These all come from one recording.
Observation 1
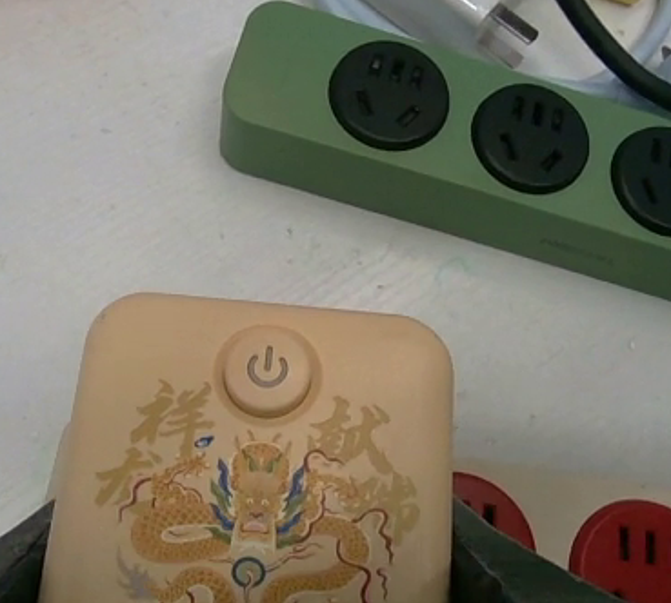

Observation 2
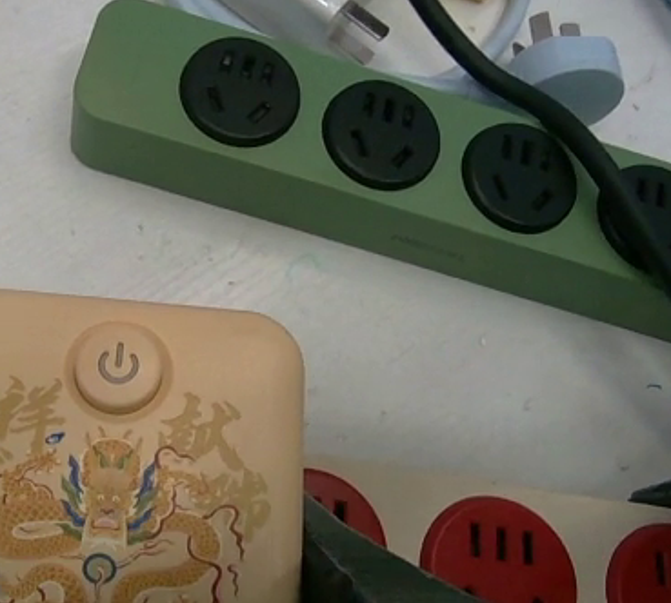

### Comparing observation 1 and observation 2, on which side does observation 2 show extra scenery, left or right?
Right.

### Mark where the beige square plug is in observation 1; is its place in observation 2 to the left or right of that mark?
Left.

